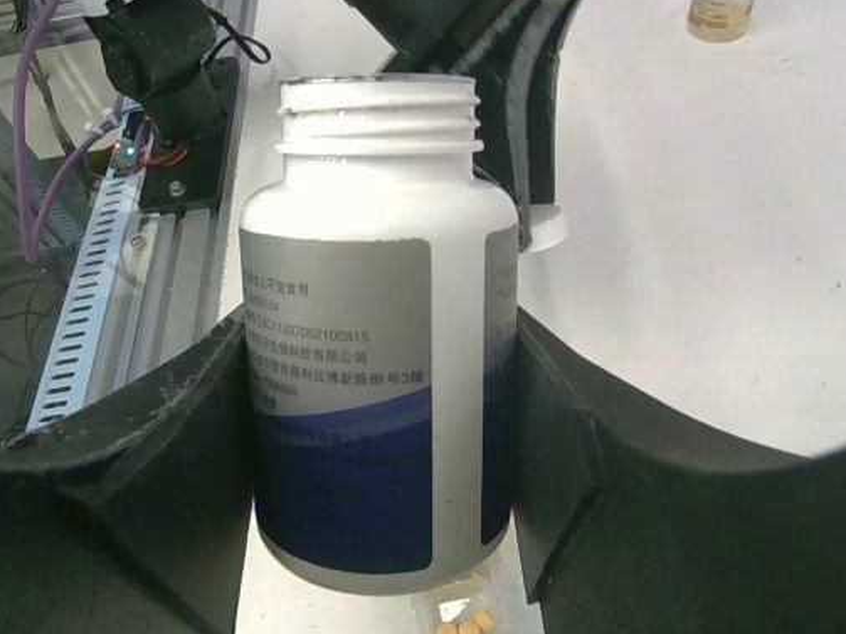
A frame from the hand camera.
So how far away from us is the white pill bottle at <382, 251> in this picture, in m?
Depth: 0.097 metres.
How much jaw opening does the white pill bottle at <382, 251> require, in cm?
Approximately 4.5 centimetres.
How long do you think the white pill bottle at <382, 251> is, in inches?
Somewhere around 3.3 inches.
